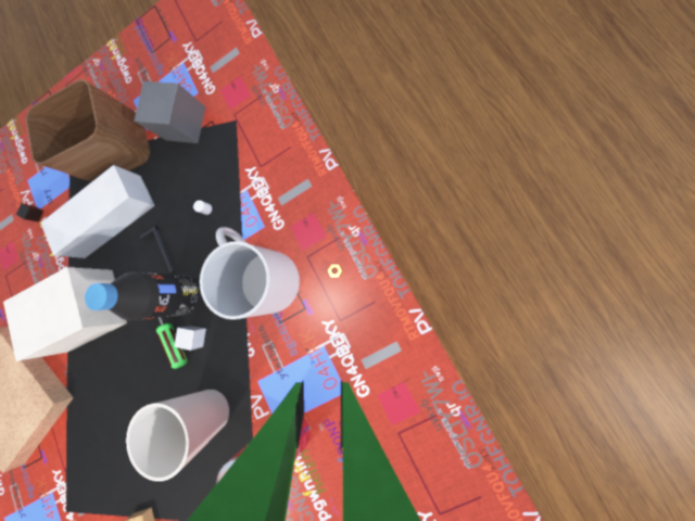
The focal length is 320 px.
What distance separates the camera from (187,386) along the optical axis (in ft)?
1.548

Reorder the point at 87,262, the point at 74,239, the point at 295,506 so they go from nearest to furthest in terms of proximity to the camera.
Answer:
the point at 295,506, the point at 74,239, the point at 87,262

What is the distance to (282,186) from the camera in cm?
46.7

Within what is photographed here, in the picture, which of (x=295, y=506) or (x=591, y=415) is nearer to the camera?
(x=295, y=506)

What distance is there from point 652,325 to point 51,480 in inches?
57.61

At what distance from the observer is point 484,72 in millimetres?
1122

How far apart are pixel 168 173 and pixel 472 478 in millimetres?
611

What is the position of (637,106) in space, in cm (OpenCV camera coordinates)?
(92.3, -48.8, 100.5)

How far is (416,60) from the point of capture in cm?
118.2

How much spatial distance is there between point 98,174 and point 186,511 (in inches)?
21.09

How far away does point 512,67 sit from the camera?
3.616ft

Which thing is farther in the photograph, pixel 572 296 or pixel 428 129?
pixel 428 129

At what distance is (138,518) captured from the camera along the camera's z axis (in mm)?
451

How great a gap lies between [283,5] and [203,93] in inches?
45.15

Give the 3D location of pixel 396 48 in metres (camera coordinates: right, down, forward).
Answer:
(0.188, -0.808, 1.203)

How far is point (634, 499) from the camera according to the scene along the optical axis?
916mm

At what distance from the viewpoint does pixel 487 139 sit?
109.9 centimetres
